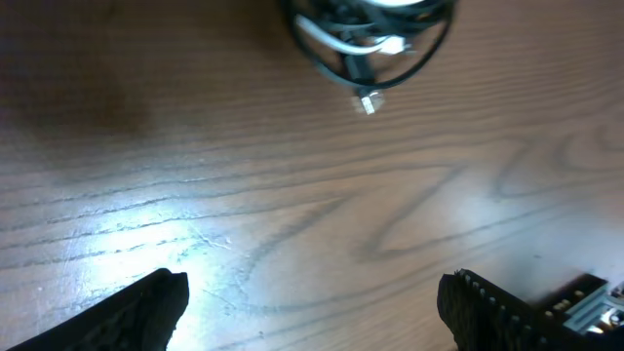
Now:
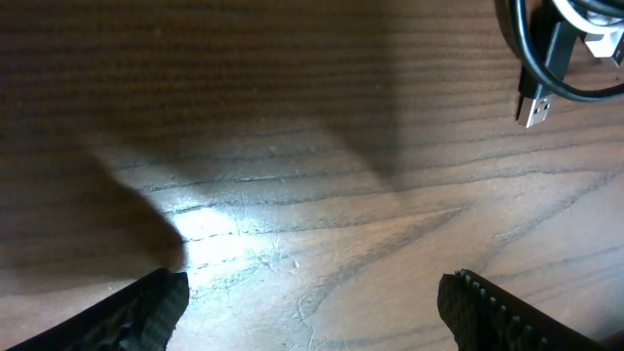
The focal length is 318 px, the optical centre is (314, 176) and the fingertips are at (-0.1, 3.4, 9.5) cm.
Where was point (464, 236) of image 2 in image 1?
[354, 219]
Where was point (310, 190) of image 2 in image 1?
[230, 187]
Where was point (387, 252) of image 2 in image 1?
[295, 231]
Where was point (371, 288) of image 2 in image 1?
[289, 260]
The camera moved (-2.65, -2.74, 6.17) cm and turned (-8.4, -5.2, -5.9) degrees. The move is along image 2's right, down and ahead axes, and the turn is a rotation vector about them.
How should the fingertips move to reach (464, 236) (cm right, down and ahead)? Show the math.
In image 1: (354, 219)
Lens distortion: small
Without the rotation = (354, 219) rotated by (8.4, 5.2, 5.9) degrees = (381, 178)
Parallax in x = 381 - 464 = -83 px
Pixels from centre = 381 - 314 = 67 px
Depth = (focal length * move right - pixels from centre * move ahead) / parallax = (318 * (-2.65) - 67 * 6.17) / (-83) = (-842.7 - 413.39) / (-83) = -1256.09 / (-83) = 15.1 cm
Right of the camera = (x - centre x) * depth / focal length = (464 - 314) * 15.1 / 318 = 7.1 cm
Down from the camera = (y - centre y) * depth / focal length = (236 - 176) * 15.1 / 318 = 2.8 cm
From the fingertips = (right, down, depth) - fingertips = (7.1, 2.8, 15.1) - (-0.1, 3.4, 9.5) = (7.2, -0.6, 5.6) cm
Would the fingertips close on that exact spot? no
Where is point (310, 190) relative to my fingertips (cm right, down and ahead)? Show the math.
In image 1: (230, 187)
Lens distortion: small
Without the rotation = (230, 187) rotated by (8.4, 5.2, 5.9) degrees = (261, 133)
Parallax in y = 133 - 190 = -57 px
Pixels from centre = 133 - 176 = -43 px
Depth = (focal length * move down - pixels from centre * move ahead) / parallax = (318 * (-2.74) - (-43) * 6.17) / (-57) = (-871.32 - (-265.31)) / (-57) = -606.01 / (-57) = 10.6 cm
Right of the camera = (x - centre x) * depth / focal length = (310 - 314) * 10.6 / 318 = -0.1 cm
Down from the camera = (y - centre y) * depth / focal length = (190 - 176) * 10.6 / 318 = 0.5 cm
From the fingertips = (right, down, depth) - fingertips = (-0.1, 0.5, 10.6) - (-0.1, 3.4, 9.5) = (0.0, -2.9, 1.1) cm
Would the fingertips close on that exact spot? no
